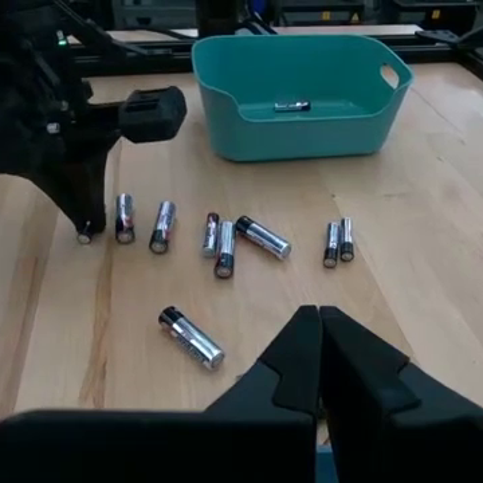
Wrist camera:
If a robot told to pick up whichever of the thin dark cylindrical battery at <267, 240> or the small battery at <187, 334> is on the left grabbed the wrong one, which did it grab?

the thin dark cylindrical battery

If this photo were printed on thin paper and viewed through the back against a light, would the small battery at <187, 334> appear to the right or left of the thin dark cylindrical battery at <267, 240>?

right

